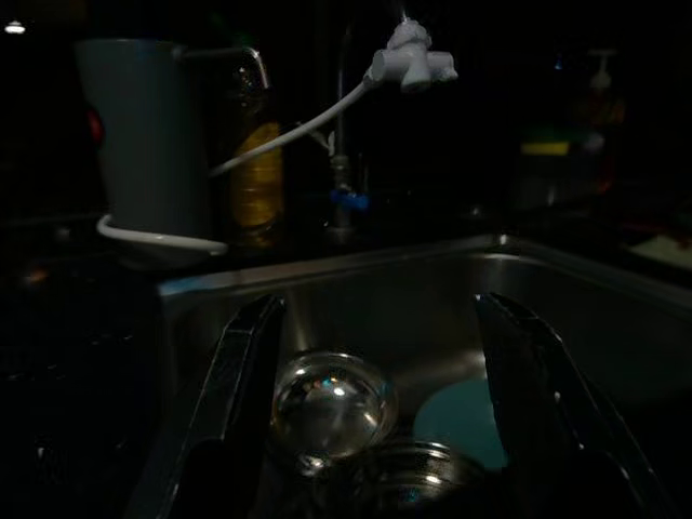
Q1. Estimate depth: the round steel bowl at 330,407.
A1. About 537 mm.

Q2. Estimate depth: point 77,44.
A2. About 429 mm.

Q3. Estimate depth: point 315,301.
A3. About 573 mm.

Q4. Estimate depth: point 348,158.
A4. About 595 mm.

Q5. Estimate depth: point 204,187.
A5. About 510 mm.

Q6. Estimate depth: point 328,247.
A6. About 601 mm.

